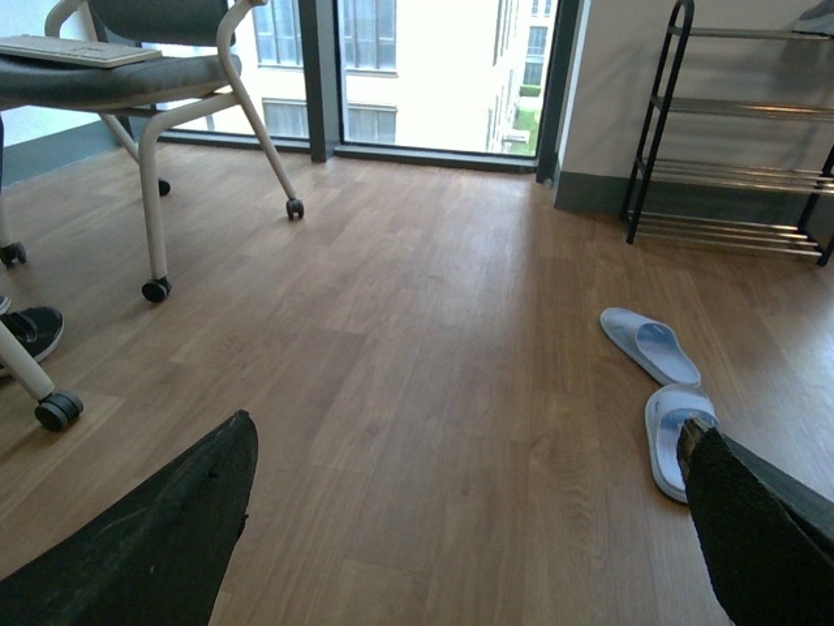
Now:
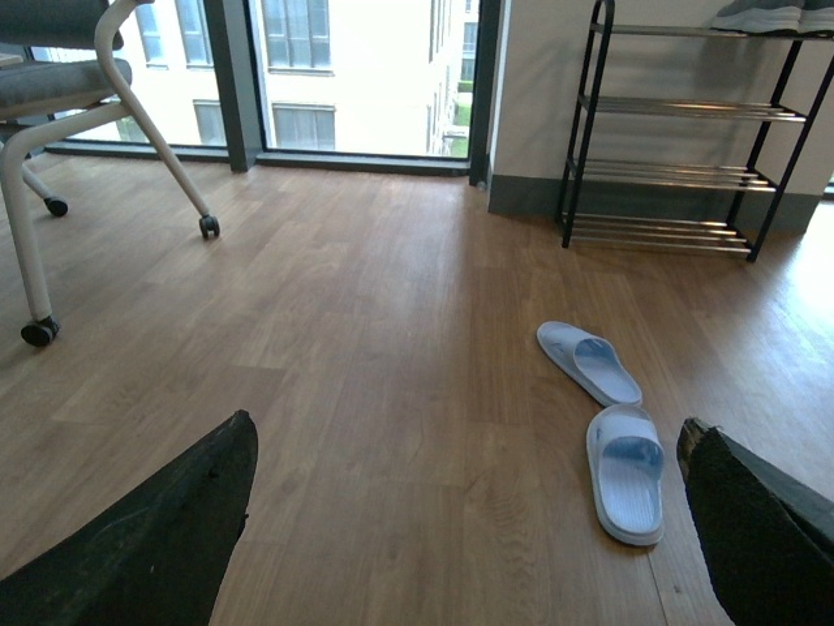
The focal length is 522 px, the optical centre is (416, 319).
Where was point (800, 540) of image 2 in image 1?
on the gripper
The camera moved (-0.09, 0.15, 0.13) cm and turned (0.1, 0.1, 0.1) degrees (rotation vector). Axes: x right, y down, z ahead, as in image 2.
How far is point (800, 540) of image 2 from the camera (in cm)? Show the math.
In image 1: it moves with the camera, so can't triangulate
Depth: about 7.0 cm
